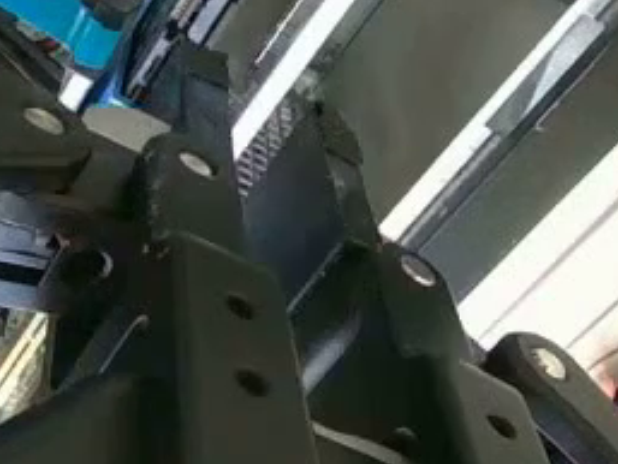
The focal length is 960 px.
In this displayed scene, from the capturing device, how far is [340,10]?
0.697 feet

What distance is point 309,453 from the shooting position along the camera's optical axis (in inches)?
3.21

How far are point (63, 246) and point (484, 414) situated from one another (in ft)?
0.17

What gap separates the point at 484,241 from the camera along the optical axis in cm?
22.9

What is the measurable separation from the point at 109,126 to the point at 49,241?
2.3 centimetres

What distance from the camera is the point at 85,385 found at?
8.5 cm

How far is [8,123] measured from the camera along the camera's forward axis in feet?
0.36

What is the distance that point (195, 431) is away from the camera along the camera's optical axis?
7.7 cm

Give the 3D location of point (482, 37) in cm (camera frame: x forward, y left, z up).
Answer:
(26.8, -4.7, 5.4)

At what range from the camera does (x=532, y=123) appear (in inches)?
8.33

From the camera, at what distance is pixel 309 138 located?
0.16 metres

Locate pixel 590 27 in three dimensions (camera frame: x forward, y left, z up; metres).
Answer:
(0.204, -0.058, 0.043)

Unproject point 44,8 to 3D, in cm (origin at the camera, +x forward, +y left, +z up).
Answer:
(16.4, 4.7, 4.0)

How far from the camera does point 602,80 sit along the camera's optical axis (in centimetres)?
20.5

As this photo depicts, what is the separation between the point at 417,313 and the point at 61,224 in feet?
0.15

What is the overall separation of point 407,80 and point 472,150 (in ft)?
0.32
